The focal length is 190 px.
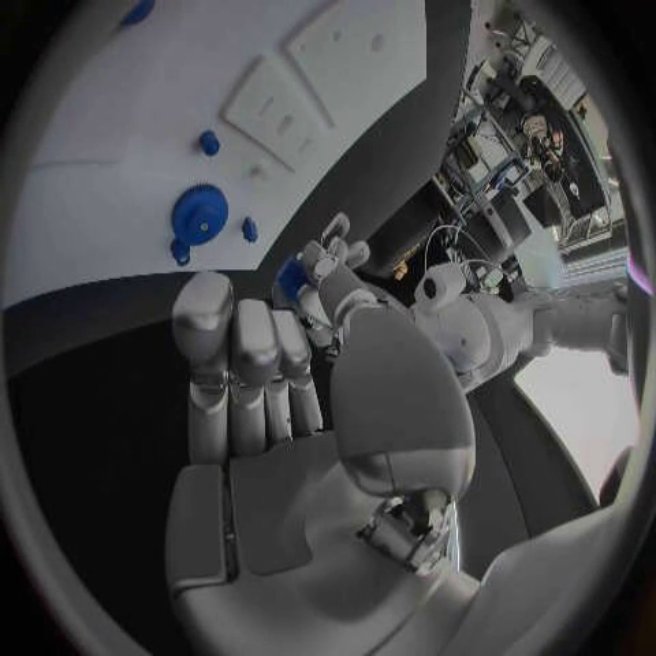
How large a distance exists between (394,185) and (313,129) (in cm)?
32.1

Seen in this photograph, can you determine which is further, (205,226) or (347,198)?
(347,198)

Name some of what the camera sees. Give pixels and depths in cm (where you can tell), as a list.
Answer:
- board [111,125]
- blue gear [200,212]: 13.7 cm

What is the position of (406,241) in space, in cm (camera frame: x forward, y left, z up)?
(119.9, -60.8, 50.0)

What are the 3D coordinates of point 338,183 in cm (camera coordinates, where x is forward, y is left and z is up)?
(27.6, -2.7, 19.5)

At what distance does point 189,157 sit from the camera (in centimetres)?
10.4

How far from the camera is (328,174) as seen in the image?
0.242 m

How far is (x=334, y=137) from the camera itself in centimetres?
18.3

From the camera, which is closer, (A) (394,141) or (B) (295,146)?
(B) (295,146)

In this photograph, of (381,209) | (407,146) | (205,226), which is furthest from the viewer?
(381,209)

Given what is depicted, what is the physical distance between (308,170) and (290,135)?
0.065 metres

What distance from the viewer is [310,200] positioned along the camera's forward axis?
0.888 feet

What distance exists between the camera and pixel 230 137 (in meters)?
0.116

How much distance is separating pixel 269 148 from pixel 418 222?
4.172 feet

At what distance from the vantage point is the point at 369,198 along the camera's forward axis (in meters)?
0.383

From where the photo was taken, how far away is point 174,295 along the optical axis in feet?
0.738

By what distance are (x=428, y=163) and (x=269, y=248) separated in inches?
18.13

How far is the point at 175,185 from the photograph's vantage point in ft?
0.371
